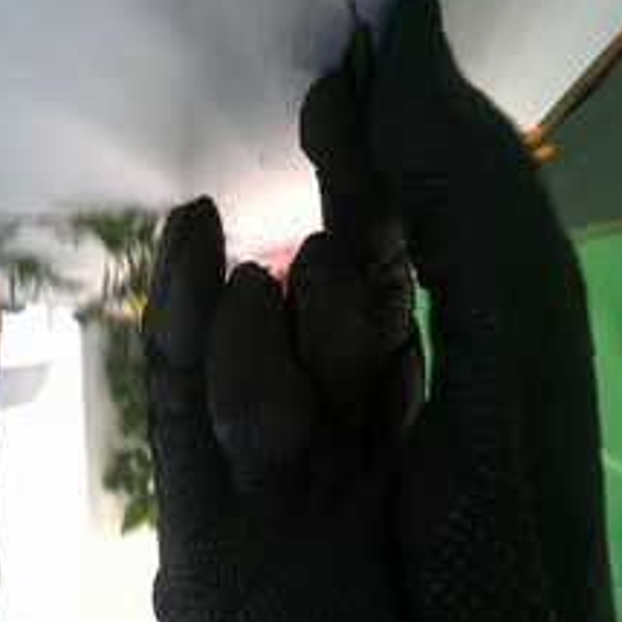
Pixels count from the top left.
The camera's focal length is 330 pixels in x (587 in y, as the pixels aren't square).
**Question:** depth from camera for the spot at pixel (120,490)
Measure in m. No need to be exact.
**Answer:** Its depth is about 2.82m.

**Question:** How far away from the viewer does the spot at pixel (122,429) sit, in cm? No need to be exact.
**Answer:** 286cm.

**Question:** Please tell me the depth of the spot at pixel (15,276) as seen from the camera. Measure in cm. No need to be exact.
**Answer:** Looks like 17cm.

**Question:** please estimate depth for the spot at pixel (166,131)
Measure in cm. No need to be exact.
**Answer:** Estimated at 11cm.

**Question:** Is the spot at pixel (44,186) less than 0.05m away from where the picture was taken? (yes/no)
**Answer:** No

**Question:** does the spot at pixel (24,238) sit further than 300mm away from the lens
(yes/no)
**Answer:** No

